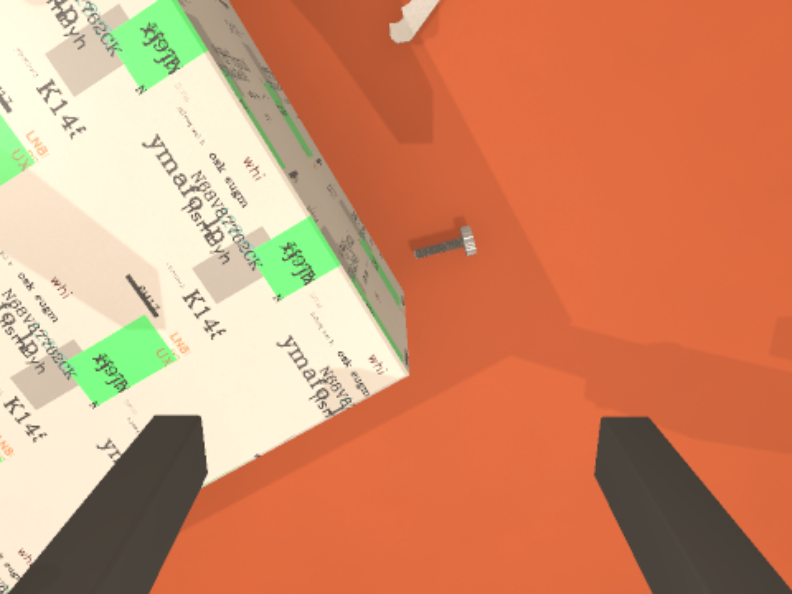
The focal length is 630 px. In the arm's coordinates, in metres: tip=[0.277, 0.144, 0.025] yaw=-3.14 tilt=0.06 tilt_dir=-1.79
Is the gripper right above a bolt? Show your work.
Bolt: at (451, 245)
Where the gripper would land: (398, 372)
Gap right in the picture ≈ 0.018 m
Gap up in the picture ≈ 0.016 m
Picture right, in the arm's axes = (cos(yaw), sin(yaw)) = (cos(-3.14), sin(-3.14)) = (-1.000, -0.002)
Picture up, in the arm's axes = (-sin(yaw), cos(yaw)) = (0.002, -1.000)
Move = gap right × picture right + gap up × picture up = 0.018 × (-1.000, -0.002) + 0.016 × (0.002, -1.000) = (-0.018, -0.016) m
New position = tip + move = (0.277, 0.144) + (-0.018, -0.016) = (0.259, 0.128) m
Length of the move = √((-0.018)² + (-0.016)²) = 0.024 m
Lined up (within 0.02 m)? 0.024 ≥ 0.02, so no
